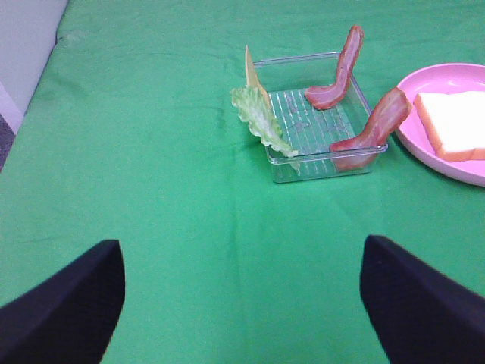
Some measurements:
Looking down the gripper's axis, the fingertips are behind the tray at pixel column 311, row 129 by 38.6cm.
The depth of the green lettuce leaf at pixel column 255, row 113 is 43.0cm.
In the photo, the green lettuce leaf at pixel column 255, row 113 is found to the right of the gripper.
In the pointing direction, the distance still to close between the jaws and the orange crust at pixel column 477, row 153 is 31.4cm.
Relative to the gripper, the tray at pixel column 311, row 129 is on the right.
